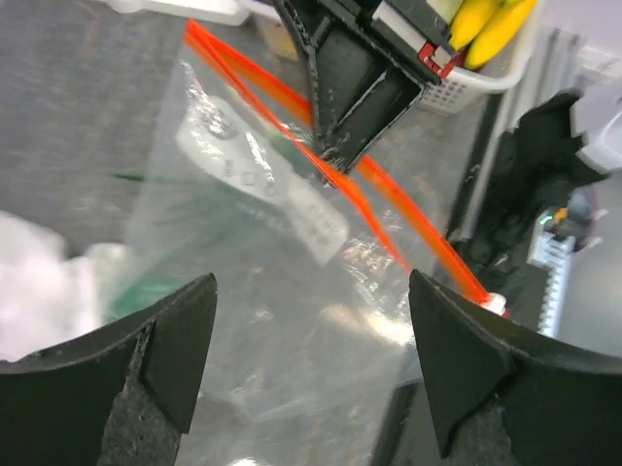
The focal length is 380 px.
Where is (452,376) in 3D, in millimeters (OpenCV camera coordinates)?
(37, 39, 104)

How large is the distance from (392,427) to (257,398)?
5.51 inches

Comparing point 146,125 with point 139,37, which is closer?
point 146,125

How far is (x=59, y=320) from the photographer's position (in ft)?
1.135

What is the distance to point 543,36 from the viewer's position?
0.572 metres

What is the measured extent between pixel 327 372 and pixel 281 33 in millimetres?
403

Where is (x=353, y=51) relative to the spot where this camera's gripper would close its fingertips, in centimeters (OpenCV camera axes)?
(2.0, -11.2, 4.5)

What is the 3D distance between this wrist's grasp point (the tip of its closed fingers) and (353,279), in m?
0.288

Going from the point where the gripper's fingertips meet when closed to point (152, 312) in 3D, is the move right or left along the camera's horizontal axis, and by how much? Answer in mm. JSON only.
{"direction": "left", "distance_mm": 43}

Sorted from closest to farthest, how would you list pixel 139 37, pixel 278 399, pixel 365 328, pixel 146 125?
pixel 278 399
pixel 365 328
pixel 146 125
pixel 139 37

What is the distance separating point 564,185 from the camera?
35.0 cm

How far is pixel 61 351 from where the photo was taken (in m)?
0.073

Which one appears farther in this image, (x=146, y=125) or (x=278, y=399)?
(x=146, y=125)

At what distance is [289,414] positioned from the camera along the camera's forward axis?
15.04 inches

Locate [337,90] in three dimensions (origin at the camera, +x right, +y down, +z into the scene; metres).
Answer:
(0.011, -0.077, 0.203)

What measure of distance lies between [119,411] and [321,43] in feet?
0.572

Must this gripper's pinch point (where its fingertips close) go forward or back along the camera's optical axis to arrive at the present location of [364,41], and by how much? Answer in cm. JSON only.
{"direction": "forward", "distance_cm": 3.4}

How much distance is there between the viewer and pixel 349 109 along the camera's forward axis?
20.9 cm

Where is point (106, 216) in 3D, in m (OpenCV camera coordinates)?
(-0.245, -0.021, 0.441)

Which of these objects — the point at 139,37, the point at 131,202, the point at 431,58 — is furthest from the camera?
the point at 139,37

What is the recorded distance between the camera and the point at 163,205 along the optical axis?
1.475ft

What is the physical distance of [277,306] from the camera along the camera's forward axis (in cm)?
41.8

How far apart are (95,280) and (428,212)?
0.365m

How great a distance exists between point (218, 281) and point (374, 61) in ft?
0.989

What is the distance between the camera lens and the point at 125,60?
0.517m

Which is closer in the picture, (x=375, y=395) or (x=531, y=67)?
(x=375, y=395)

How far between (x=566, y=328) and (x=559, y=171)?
0.627ft
